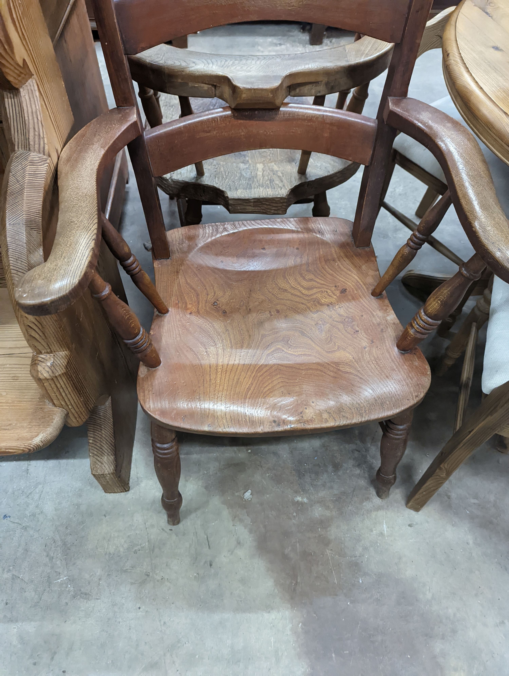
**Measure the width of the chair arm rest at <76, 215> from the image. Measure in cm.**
5.6 cm.

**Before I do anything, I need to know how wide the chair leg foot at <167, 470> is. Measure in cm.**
4.4 cm.

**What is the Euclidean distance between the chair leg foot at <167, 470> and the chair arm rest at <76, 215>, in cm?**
52.5 cm.

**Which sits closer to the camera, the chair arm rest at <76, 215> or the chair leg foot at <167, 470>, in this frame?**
The chair arm rest.

